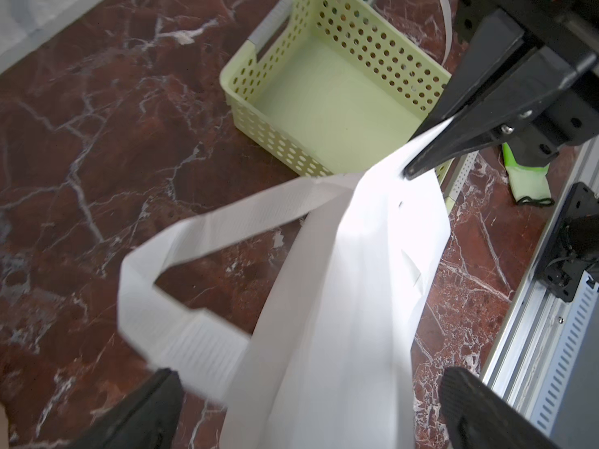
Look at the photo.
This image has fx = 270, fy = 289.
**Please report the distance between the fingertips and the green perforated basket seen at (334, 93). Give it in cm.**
39.9 cm

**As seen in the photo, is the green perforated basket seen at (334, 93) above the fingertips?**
yes

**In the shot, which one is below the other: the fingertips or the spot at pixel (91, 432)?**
the spot at pixel (91, 432)

